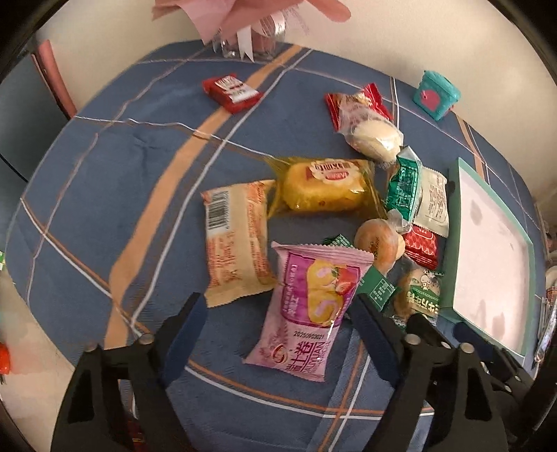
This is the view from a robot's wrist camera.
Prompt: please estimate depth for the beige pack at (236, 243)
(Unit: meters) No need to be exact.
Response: About 0.15 m.

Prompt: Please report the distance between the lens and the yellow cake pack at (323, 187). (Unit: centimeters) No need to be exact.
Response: Its depth is about 16 cm.

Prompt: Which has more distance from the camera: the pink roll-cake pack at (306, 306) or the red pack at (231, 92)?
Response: I think the red pack.

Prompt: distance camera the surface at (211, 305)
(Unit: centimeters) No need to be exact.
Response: 15 cm from the camera.

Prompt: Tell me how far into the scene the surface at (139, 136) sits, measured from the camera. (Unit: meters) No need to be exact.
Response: 0.22 m.

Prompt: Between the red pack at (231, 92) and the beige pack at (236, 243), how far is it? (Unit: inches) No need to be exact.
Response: Roughly 8 in.

